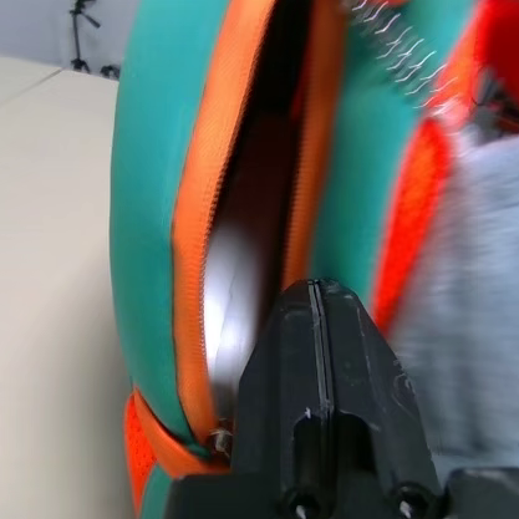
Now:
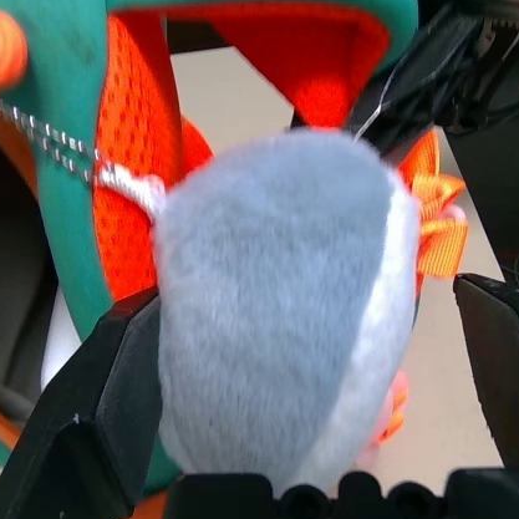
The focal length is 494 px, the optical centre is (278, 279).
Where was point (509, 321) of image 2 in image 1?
on the gripper
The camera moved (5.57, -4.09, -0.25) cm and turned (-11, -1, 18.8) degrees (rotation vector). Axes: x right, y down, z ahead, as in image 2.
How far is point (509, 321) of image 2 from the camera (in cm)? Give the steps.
Same point in image 1: it moves with the camera, so can't triangulate
Depth by eye: about 9.9 cm
